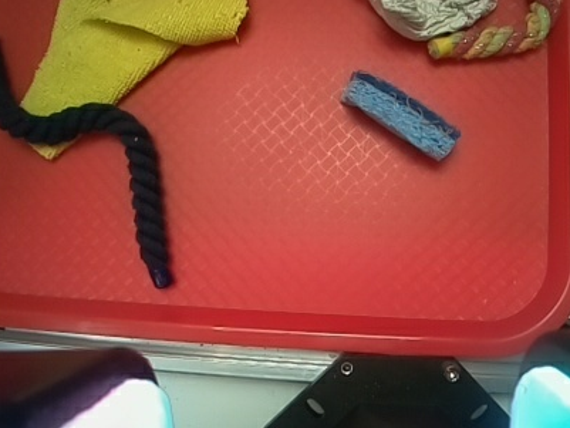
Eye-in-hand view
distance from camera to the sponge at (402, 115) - 265 millimetres.
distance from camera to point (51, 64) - 321 millimetres.
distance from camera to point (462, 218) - 278 millimetres.
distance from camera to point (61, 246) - 315 millimetres.
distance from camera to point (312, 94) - 297 millimetres.
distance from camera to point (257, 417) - 291 millimetres.
